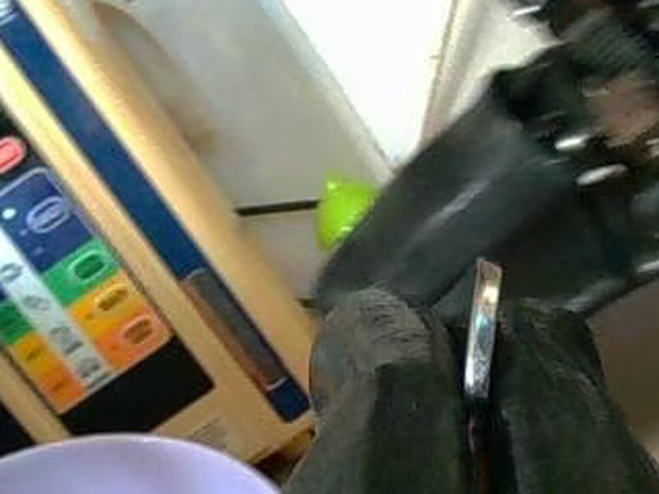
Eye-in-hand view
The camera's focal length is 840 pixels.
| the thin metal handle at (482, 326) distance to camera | 8.4 cm |
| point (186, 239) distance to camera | 39.4 cm |
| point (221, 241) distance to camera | 40.1 cm |
